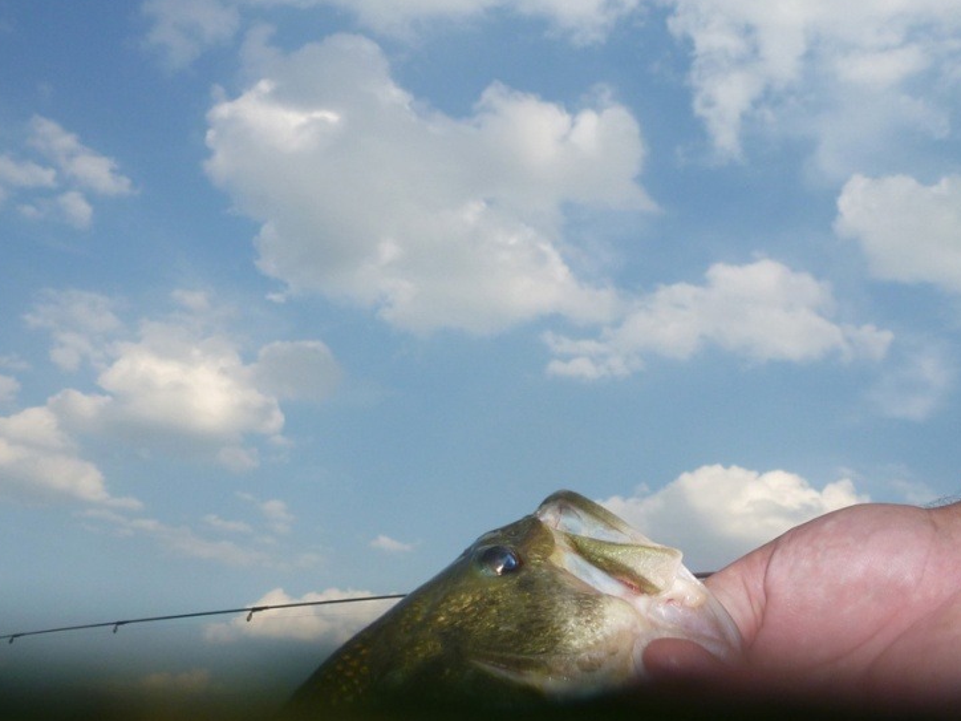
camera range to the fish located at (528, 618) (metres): 0.310
